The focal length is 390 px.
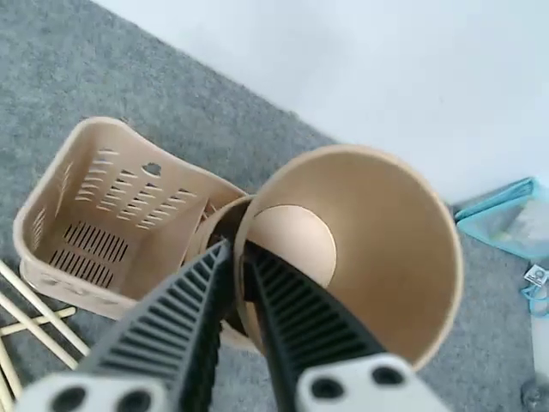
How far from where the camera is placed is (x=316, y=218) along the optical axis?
0.209 meters

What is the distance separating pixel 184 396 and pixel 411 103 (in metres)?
0.465

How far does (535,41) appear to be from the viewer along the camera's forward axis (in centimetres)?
37.3

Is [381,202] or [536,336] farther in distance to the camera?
[536,336]

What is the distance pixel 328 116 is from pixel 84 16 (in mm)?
294

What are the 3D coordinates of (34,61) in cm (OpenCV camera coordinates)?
(-21.6, -13.2, 35.0)

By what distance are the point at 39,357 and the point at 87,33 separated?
298 millimetres

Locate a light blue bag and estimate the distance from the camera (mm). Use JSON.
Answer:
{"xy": [506, 215], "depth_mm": 570}

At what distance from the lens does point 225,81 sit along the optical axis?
0.453 metres

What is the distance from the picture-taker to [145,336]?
0.295ft

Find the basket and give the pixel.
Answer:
[94, 215]

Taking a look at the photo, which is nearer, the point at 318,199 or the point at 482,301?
the point at 318,199

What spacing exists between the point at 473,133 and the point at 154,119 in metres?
0.385

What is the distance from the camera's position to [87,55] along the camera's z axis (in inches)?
14.81

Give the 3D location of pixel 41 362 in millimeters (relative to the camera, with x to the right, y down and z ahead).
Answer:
(-162, 108, 270)

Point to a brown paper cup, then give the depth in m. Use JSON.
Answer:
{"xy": [361, 249], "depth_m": 0.196}

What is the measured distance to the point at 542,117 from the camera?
0.447m

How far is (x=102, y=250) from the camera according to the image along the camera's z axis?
31.3cm

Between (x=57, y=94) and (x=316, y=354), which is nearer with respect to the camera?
(x=316, y=354)

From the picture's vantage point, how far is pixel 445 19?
14.74 inches
